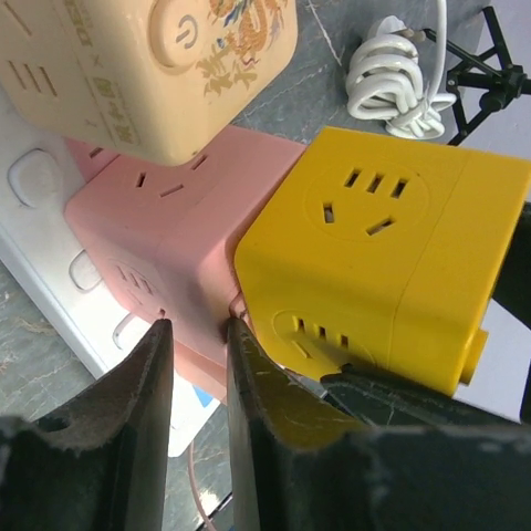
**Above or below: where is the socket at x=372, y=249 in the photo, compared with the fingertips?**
above

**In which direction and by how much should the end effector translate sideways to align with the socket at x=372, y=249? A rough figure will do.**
right by 4 centimetres

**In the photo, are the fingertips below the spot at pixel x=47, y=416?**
no

